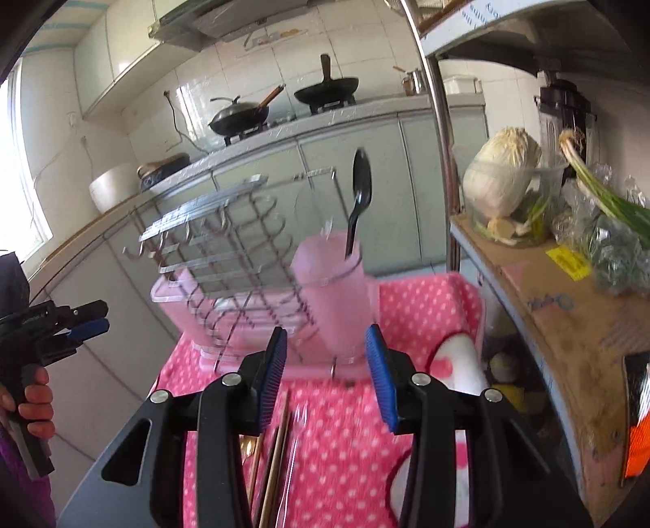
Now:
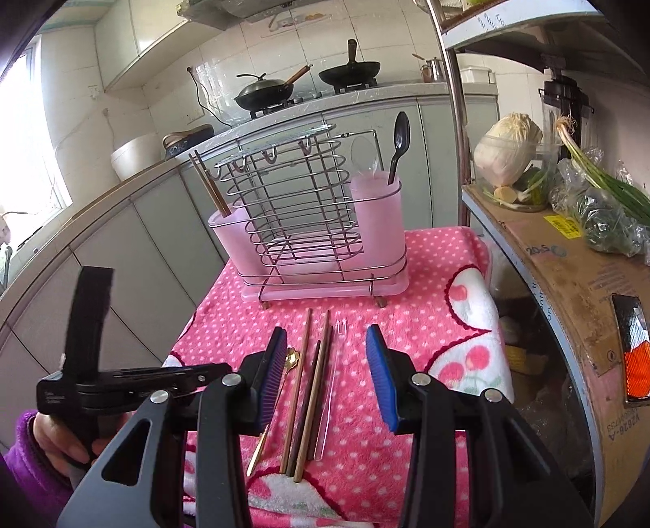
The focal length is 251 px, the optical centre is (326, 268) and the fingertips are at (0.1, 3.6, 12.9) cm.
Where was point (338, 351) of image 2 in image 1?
[297, 441]
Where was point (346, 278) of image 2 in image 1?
[303, 359]
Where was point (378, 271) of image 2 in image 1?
[339, 354]
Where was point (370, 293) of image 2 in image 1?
[332, 377]
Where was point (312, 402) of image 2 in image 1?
[269, 494]
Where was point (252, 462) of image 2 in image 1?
out of view
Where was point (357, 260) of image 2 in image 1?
[314, 343]
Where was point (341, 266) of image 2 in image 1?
[297, 349]
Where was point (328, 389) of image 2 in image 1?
[285, 482]
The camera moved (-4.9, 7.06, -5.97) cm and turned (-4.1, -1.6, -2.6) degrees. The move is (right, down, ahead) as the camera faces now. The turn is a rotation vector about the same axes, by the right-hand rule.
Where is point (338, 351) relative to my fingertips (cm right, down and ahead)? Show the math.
Match in image 1: (297, 441)
Lens distortion: too large to triangulate
Estimated depth ≈ 30.5 cm
Right of the camera ≈ 1.5 cm
Down from the camera ≈ 10.5 cm
Offset = (right, down, depth) − fingertips = (1.5, 10.5, 30.5) − (0.1, 3.6, 12.9) = (1.4, 6.9, 17.6) cm
Would closing now pinch that exact spot? no
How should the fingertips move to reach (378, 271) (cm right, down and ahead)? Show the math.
Match in image 1: (339, 354)
Lens distortion: small
With the camera's turn undone = (339, 354) rotated by (4.1, 1.6, 2.6) degrees = (342, 335)
Shift in y = 335 − 271 = 64 px
Pixels from centre = 335 − 268 = 67 px
Depth = (focal length × move down − pixels from centre × move ahead) ÷ shift = (251 × 7.06 − 67 × (-5.97)) ÷ 64 = (1772.06 − (-399.99)) ÷ 64 = 2172.05 ÷ 64 = 33.9 cm
Right of the camera = (x − centre x) × depth ÷ focal length = (378 − 326) × 33.9 ÷ 251 = 7.0 cm
Down from the camera = (y − centre y) × depth ÷ focal length = (271 − 268) × 33.9 ÷ 251 = 0.4 cm
Offset = (right, down, depth) − fingertips = (7.0, 0.4, 33.9) − (0.1, 3.6, 12.9) = (6.9, -3.2, 21.0) cm
Would closing now pinch that exact spot? no
